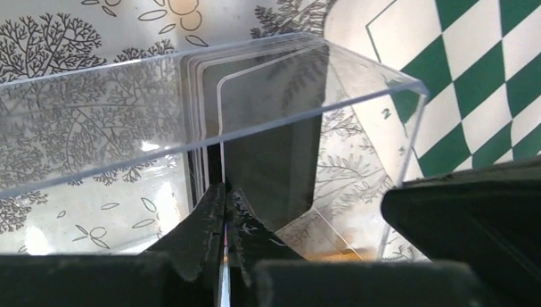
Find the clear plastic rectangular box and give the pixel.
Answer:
(73, 130)

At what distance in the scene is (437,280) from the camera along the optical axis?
0.113 ft

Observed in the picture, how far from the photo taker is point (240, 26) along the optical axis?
148 millimetres

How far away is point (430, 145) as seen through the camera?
254 mm

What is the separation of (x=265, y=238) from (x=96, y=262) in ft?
0.20

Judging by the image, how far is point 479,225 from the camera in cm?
11.7

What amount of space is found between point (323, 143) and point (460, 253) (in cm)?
9.3

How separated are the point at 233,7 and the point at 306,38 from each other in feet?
0.12

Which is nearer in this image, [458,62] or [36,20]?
[36,20]

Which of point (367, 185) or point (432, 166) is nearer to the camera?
point (367, 185)

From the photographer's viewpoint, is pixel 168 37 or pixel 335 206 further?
pixel 335 206

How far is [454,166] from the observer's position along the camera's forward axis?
0.919 feet

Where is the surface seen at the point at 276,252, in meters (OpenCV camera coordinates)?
(0.001, 0.021, 0.084)

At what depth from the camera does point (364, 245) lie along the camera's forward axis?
0.28 metres

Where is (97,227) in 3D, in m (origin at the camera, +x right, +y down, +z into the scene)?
(-0.077, 0.033, 0.163)

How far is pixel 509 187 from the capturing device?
10.4 cm

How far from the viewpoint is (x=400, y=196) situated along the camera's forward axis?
0.14 m
